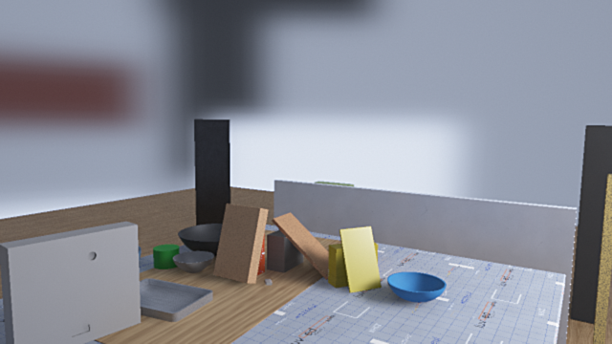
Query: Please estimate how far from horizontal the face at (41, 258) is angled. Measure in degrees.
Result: 90 deg.
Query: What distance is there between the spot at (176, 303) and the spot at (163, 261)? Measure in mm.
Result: 206 millimeters.
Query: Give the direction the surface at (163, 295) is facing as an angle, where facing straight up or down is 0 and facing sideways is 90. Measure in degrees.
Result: 0 deg.
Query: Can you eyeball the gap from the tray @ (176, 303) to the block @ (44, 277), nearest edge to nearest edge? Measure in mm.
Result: 12 millimeters.
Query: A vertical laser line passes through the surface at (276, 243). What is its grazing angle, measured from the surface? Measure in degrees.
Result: 0 deg.
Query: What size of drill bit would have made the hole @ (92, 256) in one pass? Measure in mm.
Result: 13 millimeters.
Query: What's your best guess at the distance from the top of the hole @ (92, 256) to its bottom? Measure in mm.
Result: 5 millimeters.
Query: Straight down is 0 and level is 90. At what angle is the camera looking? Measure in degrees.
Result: 84 deg.
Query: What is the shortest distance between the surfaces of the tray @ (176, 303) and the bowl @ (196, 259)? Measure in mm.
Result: 66 millimeters.
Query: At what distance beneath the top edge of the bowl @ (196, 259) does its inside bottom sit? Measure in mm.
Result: 24 millimeters.
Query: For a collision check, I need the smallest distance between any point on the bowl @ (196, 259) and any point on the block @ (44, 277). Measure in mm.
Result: 192 millimeters.
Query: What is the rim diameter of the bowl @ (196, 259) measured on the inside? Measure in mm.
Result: 83 millimeters.
